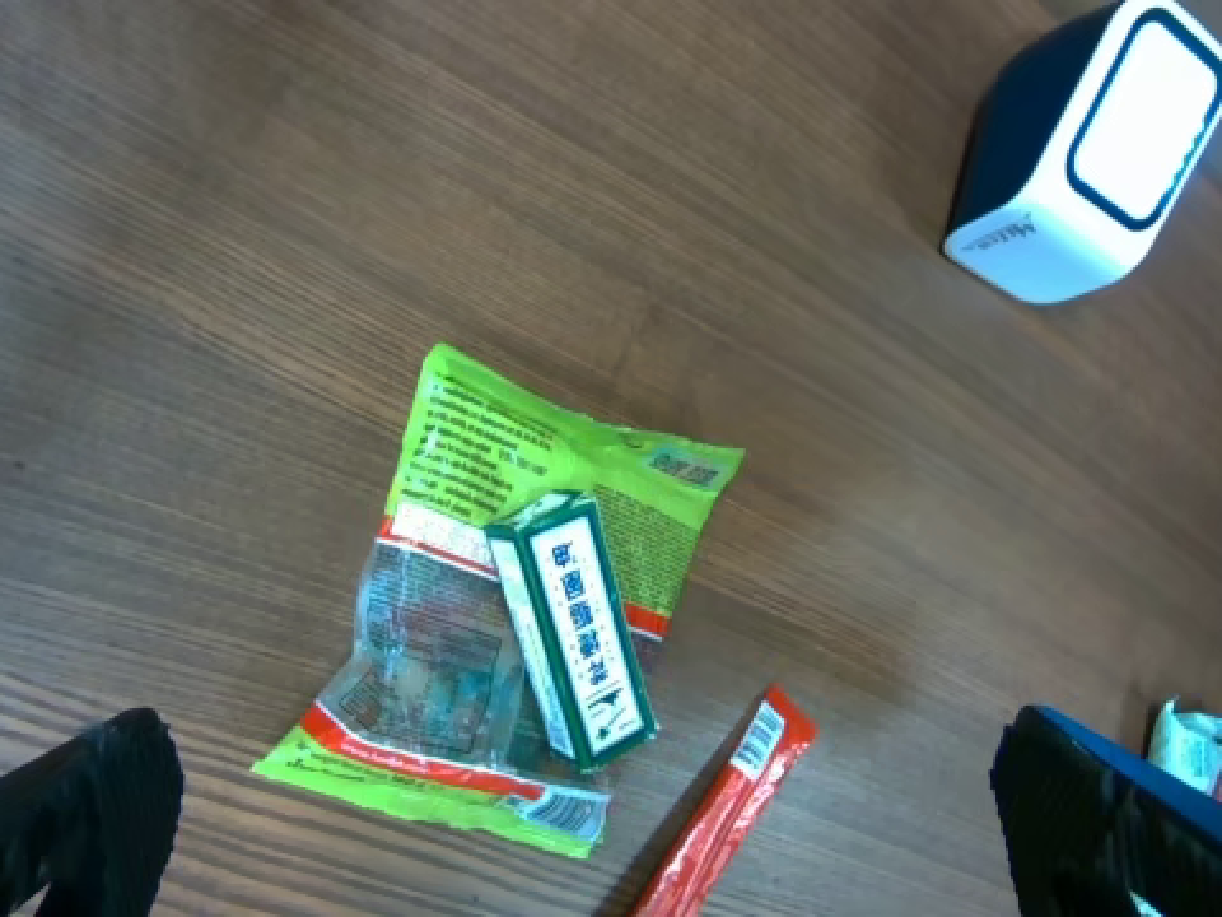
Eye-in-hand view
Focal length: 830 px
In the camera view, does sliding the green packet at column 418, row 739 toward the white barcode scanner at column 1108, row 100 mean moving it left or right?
right
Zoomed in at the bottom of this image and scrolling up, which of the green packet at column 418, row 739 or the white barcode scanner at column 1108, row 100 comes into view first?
the green packet
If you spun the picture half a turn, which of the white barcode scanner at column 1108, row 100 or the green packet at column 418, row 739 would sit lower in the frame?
the white barcode scanner
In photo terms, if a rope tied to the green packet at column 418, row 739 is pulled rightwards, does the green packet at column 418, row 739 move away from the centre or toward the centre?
toward the centre
